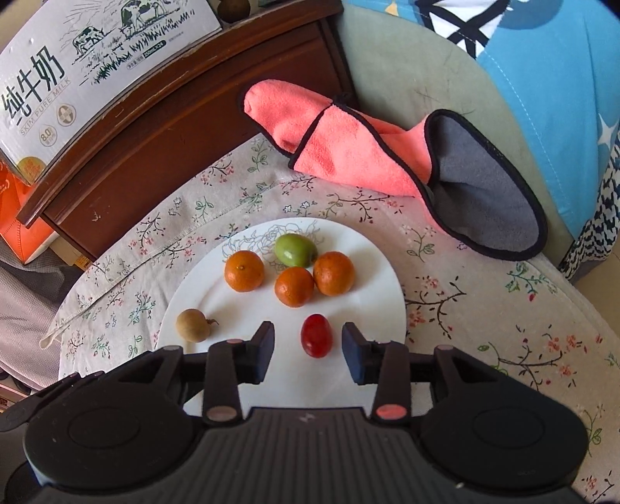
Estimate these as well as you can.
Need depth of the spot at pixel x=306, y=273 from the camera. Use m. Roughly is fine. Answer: approximately 0.20 meters
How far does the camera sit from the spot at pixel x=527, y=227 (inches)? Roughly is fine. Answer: approximately 7 inches
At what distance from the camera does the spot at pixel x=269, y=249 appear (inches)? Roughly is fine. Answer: approximately 10 inches
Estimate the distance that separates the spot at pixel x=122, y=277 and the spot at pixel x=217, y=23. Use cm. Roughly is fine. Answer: approximately 35 centimeters
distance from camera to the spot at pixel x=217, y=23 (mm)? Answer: approximately 251 millimeters
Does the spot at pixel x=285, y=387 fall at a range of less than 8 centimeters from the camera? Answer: no
